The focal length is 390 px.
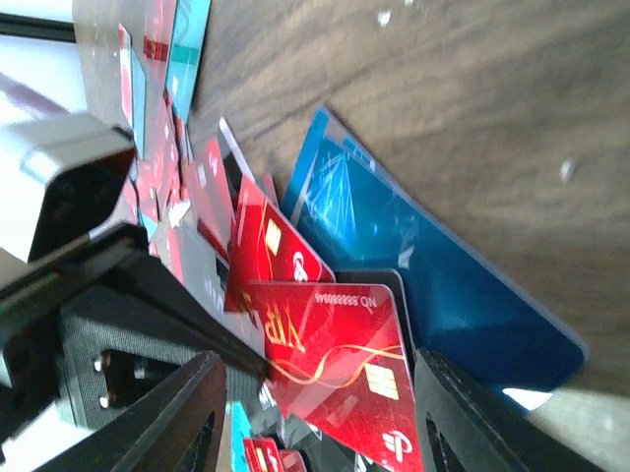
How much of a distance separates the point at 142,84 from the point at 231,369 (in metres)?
0.265

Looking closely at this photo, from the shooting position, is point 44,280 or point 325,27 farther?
point 44,280

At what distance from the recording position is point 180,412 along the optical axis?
70 millimetres

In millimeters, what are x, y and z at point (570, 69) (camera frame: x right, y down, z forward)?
(43, -28, 63)

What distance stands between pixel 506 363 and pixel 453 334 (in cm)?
1.3

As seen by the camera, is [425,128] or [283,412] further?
[283,412]

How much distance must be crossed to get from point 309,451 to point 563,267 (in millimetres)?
121

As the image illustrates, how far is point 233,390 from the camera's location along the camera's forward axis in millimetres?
159

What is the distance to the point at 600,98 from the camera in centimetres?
6.0

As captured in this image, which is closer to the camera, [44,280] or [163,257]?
[44,280]

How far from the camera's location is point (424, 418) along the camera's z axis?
90 millimetres

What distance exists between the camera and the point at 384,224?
0.102m

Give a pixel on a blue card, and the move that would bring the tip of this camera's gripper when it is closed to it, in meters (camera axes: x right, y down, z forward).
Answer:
(423,265), offset (0.025, -0.027, -0.002)

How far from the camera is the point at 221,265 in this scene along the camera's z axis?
0.195 meters

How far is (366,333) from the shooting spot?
10.6 centimetres

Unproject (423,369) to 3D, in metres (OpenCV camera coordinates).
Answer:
(0.026, 0.031, 0.090)

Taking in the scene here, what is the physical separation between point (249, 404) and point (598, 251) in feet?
0.583

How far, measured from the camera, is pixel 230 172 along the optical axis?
0.177 meters
